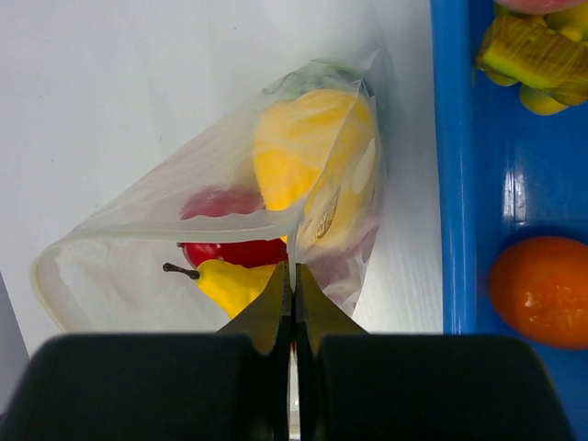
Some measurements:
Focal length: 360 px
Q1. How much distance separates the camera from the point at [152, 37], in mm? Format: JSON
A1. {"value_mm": 416}

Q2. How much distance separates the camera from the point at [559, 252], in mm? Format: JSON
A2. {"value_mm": 247}

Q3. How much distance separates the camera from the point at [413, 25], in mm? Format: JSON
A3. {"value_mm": 298}

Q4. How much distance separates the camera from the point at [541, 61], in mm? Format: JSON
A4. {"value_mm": 156}

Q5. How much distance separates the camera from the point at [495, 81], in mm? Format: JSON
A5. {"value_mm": 234}

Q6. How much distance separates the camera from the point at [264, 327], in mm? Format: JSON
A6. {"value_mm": 82}

